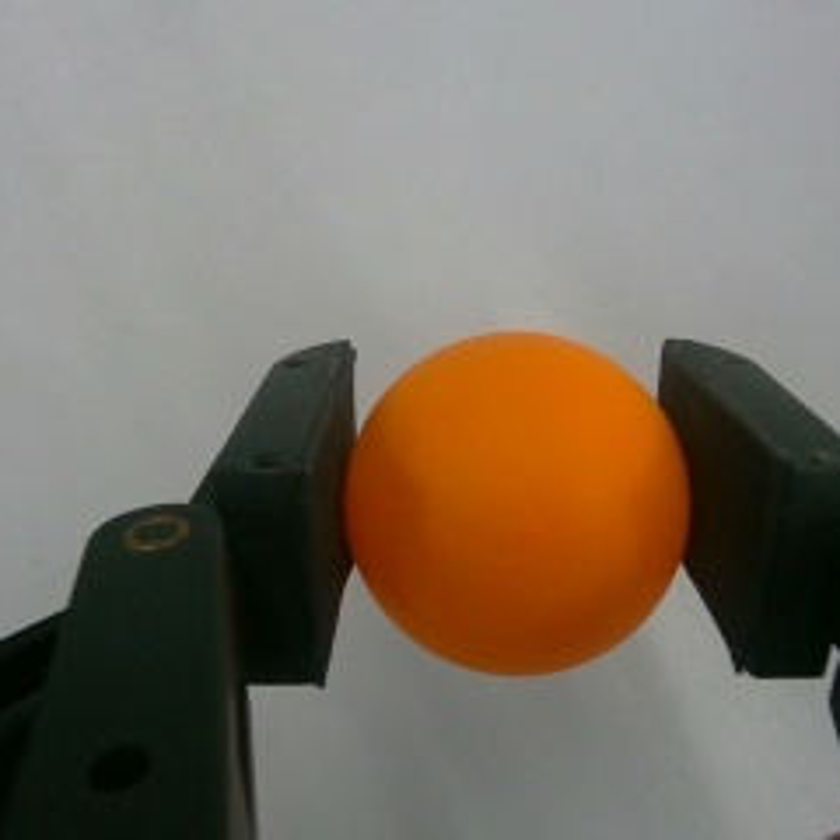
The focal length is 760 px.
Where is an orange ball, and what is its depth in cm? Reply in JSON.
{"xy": [519, 467], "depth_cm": 8.8}
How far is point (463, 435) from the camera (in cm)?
9.1
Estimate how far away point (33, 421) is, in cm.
19.0
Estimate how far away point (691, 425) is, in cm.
9.8
